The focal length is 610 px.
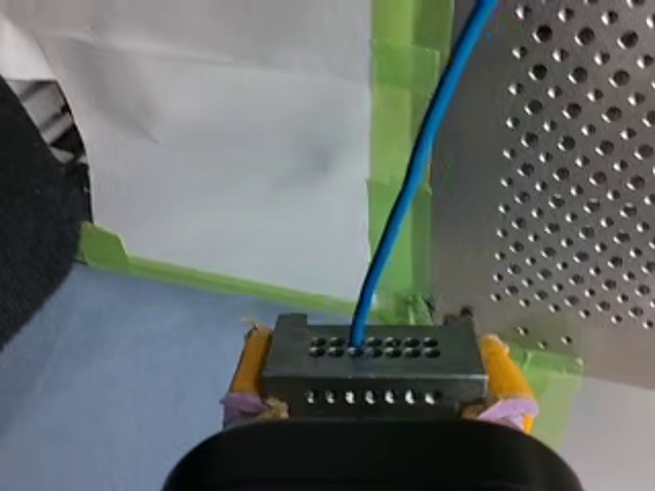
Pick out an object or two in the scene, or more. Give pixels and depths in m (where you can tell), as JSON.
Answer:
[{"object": "perforated table", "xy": [647, 185], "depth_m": 0.336}, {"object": "grey connector", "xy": [381, 387]}, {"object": "blue cable", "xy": [414, 174]}]

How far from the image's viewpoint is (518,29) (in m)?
0.31

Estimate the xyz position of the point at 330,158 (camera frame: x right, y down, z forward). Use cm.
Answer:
(0.2, -5.8, 41.0)

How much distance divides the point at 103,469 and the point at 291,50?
1.836ft

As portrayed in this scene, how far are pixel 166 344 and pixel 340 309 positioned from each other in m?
0.24

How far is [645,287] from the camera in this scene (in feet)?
1.26

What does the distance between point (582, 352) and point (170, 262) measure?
1.159 ft

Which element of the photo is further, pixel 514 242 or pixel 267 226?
pixel 267 226

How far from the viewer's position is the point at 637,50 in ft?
0.96

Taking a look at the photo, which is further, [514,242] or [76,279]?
[76,279]

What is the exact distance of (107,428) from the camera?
70.3 cm

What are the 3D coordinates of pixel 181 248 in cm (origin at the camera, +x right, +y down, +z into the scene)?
(-12.5, 0.3, 54.0)

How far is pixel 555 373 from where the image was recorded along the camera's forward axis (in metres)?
0.46

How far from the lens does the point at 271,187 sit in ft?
1.48

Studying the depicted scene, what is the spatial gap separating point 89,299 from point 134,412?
135mm

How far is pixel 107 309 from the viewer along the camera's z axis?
66.4 cm

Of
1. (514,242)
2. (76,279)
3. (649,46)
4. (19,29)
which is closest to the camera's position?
(649,46)

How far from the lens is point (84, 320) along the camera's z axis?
0.67 m
